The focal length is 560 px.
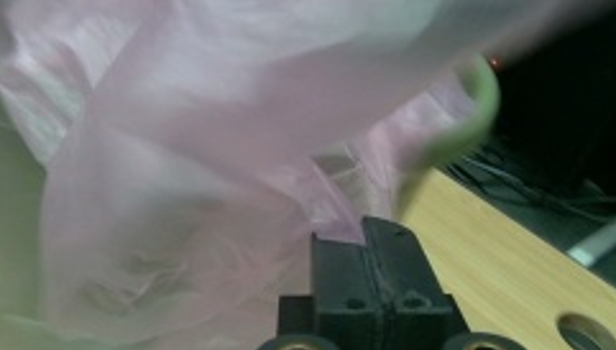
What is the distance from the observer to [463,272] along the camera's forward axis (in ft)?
1.42

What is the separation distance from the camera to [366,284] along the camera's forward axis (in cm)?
8.6

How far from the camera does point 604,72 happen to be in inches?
62.78

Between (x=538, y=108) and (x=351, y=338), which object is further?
(x=538, y=108)

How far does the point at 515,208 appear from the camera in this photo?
1.82 m

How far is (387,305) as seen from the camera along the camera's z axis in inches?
3.16

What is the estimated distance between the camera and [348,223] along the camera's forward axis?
11.6 cm

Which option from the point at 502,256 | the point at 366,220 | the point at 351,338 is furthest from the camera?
the point at 502,256

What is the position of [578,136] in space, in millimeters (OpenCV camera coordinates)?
(818, -114, 1681)

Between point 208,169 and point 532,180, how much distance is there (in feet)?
6.70

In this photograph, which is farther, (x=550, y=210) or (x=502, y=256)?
(x=550, y=210)

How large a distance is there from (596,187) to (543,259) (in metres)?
1.64

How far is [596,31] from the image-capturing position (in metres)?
1.63

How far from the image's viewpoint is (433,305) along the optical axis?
78 millimetres

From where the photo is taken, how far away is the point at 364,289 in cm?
8.4

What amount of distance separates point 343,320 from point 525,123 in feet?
6.61

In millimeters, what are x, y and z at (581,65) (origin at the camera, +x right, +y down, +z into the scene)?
(820, -327, 1684)

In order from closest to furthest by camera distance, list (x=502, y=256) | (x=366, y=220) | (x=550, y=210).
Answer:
(x=366, y=220)
(x=502, y=256)
(x=550, y=210)

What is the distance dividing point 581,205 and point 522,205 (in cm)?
22.8

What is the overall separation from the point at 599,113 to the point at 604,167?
321mm

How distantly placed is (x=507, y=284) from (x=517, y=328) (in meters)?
0.05

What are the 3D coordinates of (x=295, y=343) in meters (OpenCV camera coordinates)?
(-0.002, 0.022, 0.071)
